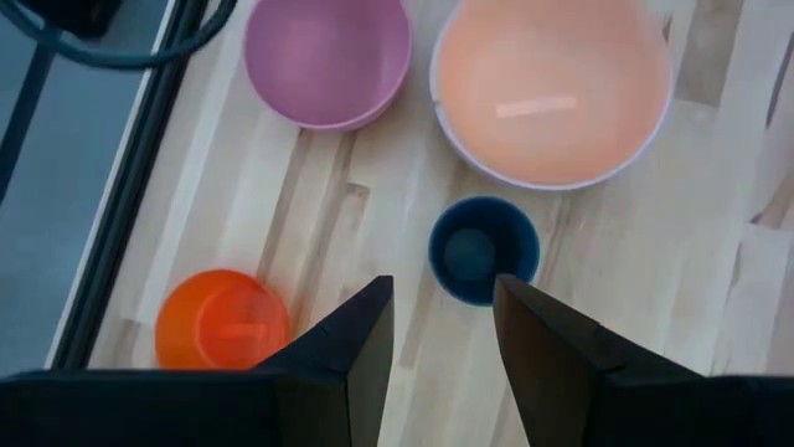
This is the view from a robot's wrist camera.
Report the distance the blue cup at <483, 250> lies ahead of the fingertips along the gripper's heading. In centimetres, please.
25.0
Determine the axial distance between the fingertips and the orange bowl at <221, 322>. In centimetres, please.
24.5
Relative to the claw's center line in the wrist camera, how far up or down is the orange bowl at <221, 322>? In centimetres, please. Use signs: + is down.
17.0
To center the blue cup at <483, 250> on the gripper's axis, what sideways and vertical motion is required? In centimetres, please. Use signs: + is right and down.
6.6, 9.3
